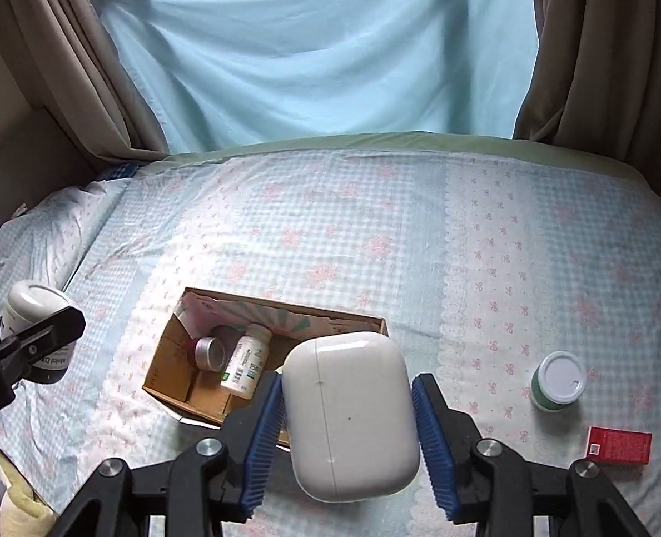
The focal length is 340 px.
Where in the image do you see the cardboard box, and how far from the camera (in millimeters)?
(168, 361), 454 millimeters

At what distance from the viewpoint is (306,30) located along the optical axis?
2.562 feet

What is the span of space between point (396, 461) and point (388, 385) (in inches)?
0.96

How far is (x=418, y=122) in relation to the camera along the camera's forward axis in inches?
37.06

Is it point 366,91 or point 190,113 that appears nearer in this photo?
point 366,91

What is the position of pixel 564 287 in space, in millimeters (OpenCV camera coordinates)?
(360, 22, 436)

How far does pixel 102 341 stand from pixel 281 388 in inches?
27.80

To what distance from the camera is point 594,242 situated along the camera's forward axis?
0.462 m

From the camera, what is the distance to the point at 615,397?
0.317 metres

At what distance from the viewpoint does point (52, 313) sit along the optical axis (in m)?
0.136

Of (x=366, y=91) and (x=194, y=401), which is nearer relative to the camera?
(x=194, y=401)

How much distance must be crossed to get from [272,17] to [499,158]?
71.7 centimetres

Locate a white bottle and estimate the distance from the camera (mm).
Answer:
(247,358), 459 mm

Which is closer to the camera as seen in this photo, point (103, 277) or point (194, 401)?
point (194, 401)

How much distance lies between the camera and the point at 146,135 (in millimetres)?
1087

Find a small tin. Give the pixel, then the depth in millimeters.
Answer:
(210,352), 479 millimeters

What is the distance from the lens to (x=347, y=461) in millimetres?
91

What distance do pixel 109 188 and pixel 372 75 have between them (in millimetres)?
879

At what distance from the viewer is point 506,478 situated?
0.186 feet

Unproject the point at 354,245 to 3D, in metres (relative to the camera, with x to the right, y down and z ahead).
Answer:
(0.041, -0.040, 0.586)

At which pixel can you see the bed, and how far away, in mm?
(346, 227), 616 mm
